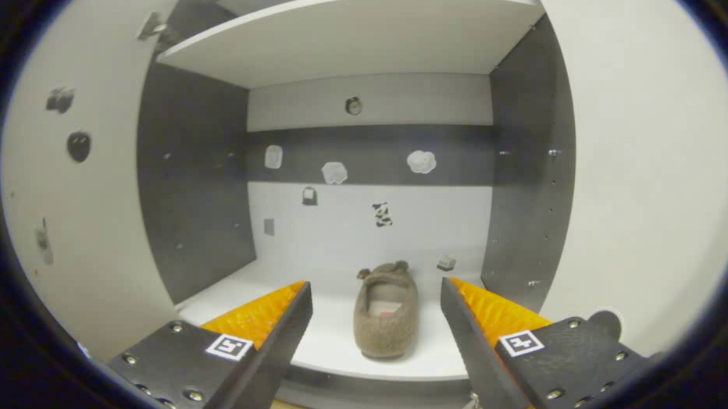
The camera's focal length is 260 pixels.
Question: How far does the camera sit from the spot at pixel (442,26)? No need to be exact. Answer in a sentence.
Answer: Relative to the camera, the spot at pixel (442,26) sits at a depth of 22 centimeters.

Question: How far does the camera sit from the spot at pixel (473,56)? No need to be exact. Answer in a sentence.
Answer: Relative to the camera, the spot at pixel (473,56) sits at a depth of 30 centimeters.

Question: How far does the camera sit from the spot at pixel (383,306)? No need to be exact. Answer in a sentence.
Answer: Relative to the camera, the spot at pixel (383,306) sits at a depth of 34 centimeters.

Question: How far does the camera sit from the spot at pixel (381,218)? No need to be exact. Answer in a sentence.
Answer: Relative to the camera, the spot at pixel (381,218) sits at a depth of 49 centimeters.

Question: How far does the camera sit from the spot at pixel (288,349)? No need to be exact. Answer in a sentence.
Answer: Relative to the camera, the spot at pixel (288,349) sits at a depth of 10 centimeters.

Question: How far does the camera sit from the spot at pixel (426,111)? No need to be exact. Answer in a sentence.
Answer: Relative to the camera, the spot at pixel (426,111) sits at a depth of 42 centimeters.

